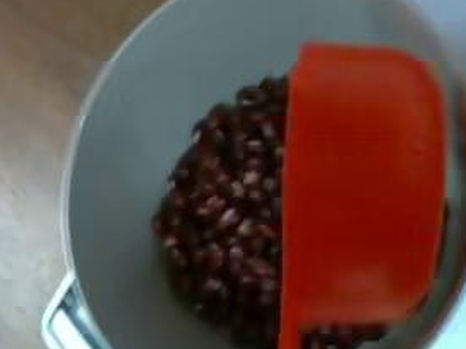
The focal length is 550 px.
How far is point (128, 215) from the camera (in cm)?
17.6
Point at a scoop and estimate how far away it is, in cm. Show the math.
Location: (363, 165)
Edges: (284, 241), (437, 249)
Span in pixels = sqrt((437 - 284)^2 + (249 - 241)^2) = 153 px
Physical span: about 2.7 cm
Depth = focal length * physical span / span in pixels = 550 * 2.7 / 153 = 9.7 cm
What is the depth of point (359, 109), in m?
0.098
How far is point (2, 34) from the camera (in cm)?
30.1
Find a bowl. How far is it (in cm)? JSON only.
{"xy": [220, 38], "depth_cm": 16.4}
